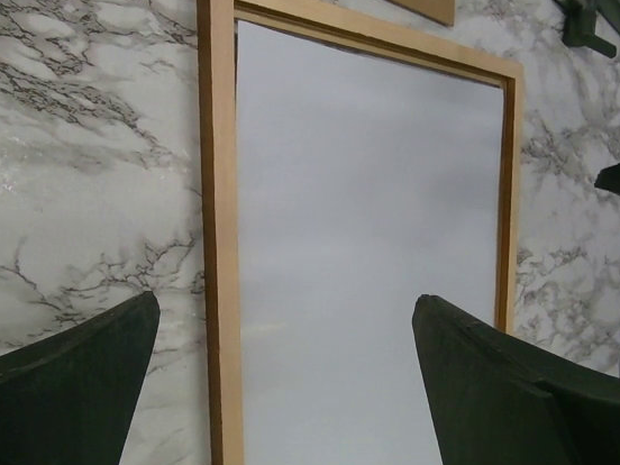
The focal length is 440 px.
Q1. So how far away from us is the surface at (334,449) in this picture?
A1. 354 mm

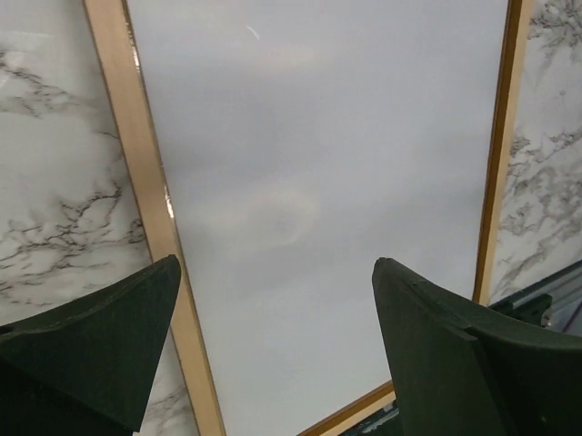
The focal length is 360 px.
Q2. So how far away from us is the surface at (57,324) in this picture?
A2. 79 mm

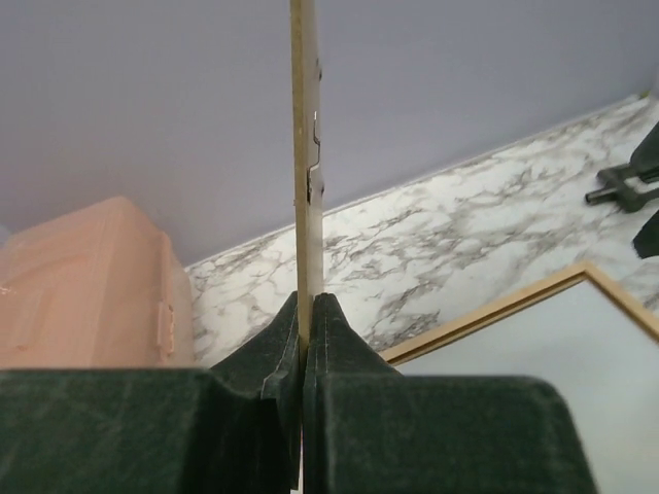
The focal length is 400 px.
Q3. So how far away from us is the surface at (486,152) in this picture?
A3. 789 mm

